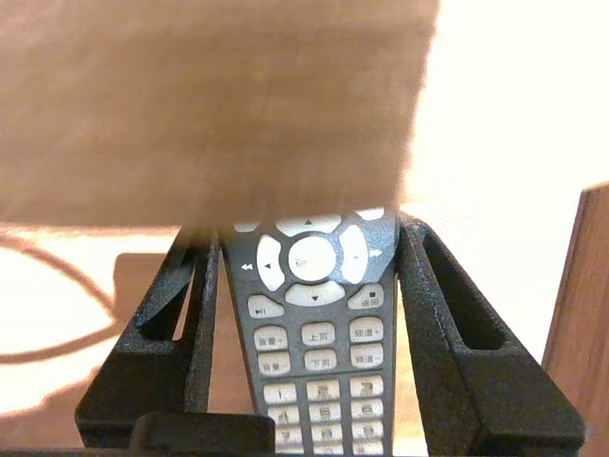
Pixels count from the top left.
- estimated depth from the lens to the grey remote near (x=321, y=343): 5 inches
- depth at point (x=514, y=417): 3 inches
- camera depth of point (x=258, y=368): 5 inches
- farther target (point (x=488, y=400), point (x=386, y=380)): point (x=386, y=380)
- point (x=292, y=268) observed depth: 5 inches
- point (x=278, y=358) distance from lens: 5 inches
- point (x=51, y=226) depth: 5 inches
